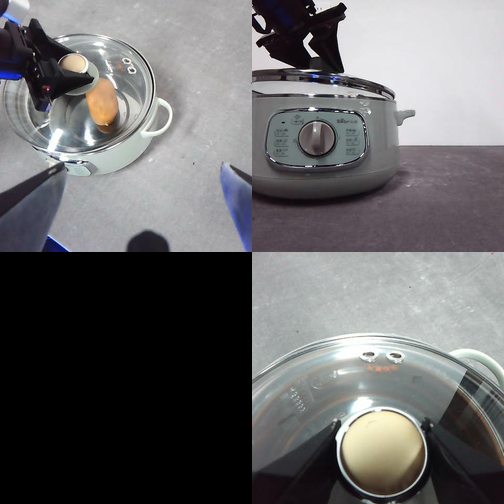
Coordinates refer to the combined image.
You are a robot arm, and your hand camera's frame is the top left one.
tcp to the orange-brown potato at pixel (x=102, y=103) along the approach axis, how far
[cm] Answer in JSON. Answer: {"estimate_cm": 30.2}
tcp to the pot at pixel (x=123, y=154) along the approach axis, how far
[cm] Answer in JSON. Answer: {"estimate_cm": 24.6}
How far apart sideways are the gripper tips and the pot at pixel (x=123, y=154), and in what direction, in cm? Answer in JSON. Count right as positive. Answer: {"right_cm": -3.4}
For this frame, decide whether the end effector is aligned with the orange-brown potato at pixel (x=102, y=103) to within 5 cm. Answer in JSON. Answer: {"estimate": false}
